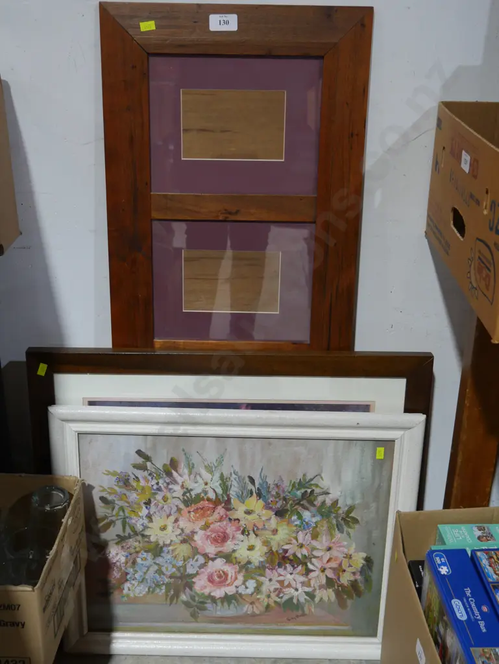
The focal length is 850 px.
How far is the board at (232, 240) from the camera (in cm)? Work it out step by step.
Opposite edges: (153, 282), (311, 282)
Actual size ≈ 24.3 cm
Size in the image = 311 − 153 = 158 px
Distance from the camera = focal length × actual size / size in the image = 850 × 24.3 / 158 = 130.7 cm
